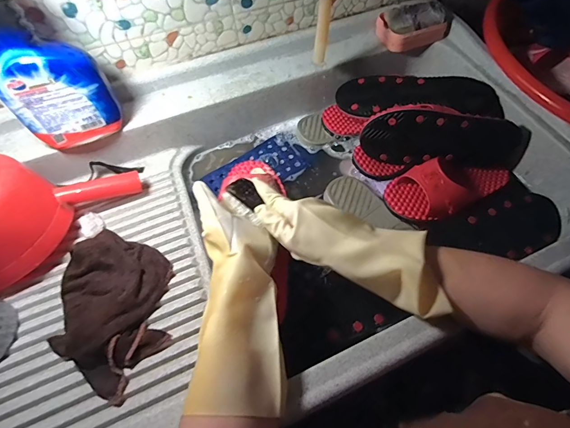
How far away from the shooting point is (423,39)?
2.020 ft

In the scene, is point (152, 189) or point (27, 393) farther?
point (152, 189)

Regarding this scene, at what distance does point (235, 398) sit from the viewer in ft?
1.021

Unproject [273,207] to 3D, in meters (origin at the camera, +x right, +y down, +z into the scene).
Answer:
(-0.013, -0.009, 0.438)

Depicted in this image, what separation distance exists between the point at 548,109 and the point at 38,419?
0.788 metres

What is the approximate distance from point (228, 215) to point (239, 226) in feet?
0.063

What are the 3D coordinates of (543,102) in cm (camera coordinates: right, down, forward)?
(41.2, -17.7, 50.9)

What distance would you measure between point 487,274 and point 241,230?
0.891ft

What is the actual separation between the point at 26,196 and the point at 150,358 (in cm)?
26.6

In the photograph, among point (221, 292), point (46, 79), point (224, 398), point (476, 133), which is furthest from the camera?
point (476, 133)

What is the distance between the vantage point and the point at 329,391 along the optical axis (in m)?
0.356

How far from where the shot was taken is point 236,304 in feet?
1.165

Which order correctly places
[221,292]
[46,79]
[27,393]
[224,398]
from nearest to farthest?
[224,398]
[221,292]
[27,393]
[46,79]

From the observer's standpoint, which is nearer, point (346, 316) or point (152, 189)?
point (346, 316)

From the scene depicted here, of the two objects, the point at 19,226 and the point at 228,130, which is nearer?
the point at 19,226

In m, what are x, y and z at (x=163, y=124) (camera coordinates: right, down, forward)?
(-0.203, -0.151, 0.587)

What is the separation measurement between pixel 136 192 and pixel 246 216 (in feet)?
0.699

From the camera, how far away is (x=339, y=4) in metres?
0.616

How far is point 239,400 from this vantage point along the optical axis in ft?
1.022

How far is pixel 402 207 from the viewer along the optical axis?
524 mm

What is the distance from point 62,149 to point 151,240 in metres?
0.198

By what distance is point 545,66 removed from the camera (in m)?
0.603

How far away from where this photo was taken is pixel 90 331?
418 millimetres
